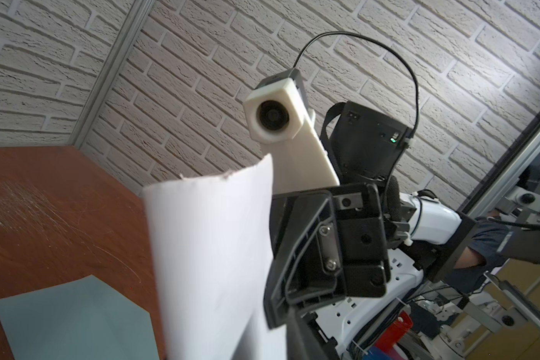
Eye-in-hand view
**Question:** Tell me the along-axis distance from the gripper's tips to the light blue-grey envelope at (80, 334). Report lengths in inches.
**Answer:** About 6.8in, forward only.

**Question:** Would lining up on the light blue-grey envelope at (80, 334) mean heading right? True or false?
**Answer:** false

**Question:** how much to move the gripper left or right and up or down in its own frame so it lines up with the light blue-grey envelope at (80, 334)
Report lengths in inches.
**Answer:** The gripper should go 8.9in to the left and 10.1in down.

